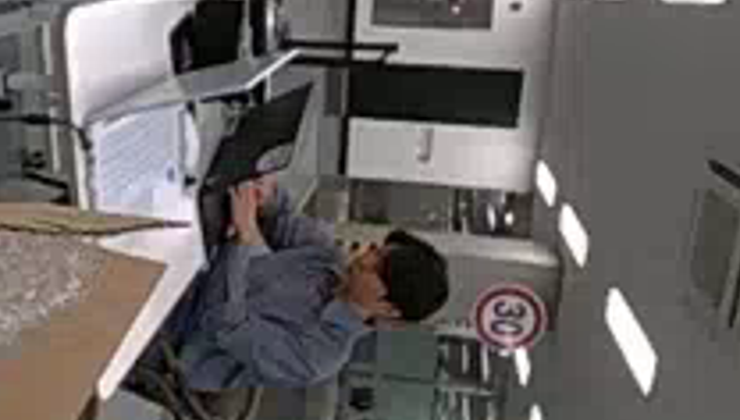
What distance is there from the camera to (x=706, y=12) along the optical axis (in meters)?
4.663

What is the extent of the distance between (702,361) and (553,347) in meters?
3.767

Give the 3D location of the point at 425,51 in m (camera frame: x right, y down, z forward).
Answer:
(0.667, -2.023, 10.034)

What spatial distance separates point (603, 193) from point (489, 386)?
538.0cm

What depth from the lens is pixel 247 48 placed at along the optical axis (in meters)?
1.505

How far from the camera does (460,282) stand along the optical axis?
27.514 ft

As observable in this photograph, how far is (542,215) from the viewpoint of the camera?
30.124 feet

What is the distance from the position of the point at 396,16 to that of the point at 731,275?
22.013 feet

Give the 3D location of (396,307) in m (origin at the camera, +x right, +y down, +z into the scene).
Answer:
(0.058, 0.238, 1.895)

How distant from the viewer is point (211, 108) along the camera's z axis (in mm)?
1643

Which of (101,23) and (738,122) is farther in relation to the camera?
(738,122)

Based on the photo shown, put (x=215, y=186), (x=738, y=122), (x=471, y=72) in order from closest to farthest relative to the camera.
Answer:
(x=215, y=186)
(x=738, y=122)
(x=471, y=72)

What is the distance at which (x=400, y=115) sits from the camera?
1040.3 centimetres

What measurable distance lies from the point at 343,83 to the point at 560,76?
288.5 cm

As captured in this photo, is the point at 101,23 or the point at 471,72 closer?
the point at 101,23

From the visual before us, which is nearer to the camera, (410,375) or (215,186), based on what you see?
(215,186)

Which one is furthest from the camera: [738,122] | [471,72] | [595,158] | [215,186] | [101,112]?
[471,72]

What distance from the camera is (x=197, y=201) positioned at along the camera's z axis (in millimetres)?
1597

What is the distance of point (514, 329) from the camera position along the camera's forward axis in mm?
5318

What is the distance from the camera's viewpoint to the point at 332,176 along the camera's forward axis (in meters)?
10.806

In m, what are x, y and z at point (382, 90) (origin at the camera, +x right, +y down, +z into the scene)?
(0.130, -1.573, 10.302)

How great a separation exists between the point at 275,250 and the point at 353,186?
8.770 m

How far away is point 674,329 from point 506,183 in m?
5.824
